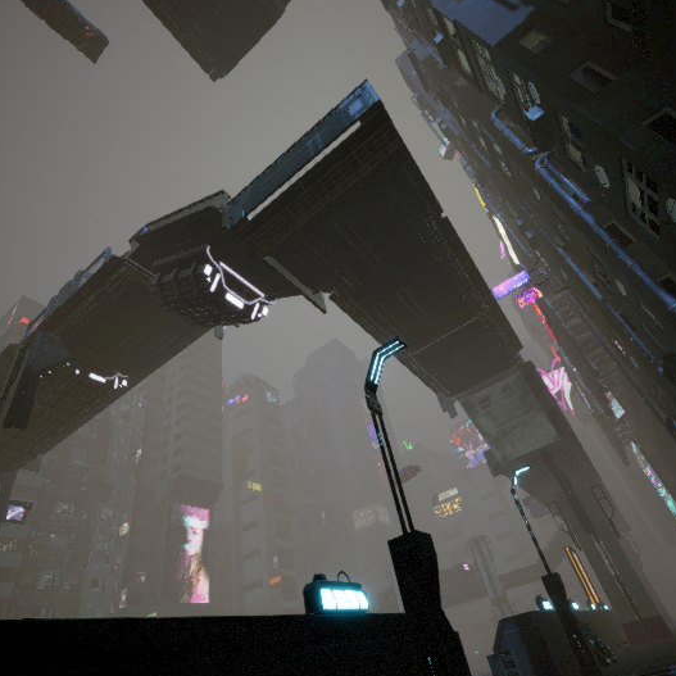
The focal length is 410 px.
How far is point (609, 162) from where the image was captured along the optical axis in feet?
32.9

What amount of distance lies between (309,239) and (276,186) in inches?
103

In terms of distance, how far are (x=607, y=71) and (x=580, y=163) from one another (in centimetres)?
237

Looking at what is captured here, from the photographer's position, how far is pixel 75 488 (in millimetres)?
57573

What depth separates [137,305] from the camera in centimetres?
1979

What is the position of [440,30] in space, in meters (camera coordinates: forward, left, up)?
(18.22, -4.35, 12.88)

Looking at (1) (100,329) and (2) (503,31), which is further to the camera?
(1) (100,329)

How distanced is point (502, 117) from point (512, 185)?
3287mm

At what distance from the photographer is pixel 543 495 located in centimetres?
3484

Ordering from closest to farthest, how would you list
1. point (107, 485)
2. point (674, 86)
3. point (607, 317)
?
point (674, 86)
point (607, 317)
point (107, 485)

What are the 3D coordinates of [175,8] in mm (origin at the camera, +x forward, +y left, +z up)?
(21882, 8089, 16315)

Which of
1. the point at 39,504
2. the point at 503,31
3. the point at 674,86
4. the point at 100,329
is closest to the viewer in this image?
the point at 674,86

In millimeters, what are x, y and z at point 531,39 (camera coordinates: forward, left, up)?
(12654, -5717, 8731)

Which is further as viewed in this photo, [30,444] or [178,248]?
[30,444]

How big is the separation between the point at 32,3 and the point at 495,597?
238 ft

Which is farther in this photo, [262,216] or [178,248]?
[178,248]

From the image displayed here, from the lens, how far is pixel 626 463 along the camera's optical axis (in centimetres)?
4510

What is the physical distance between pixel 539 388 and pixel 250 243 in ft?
66.7

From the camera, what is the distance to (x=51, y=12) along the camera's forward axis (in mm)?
25235

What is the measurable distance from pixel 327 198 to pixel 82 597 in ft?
196

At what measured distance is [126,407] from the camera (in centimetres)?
6928

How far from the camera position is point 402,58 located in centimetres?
4331

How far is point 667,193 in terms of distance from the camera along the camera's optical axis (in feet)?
27.3
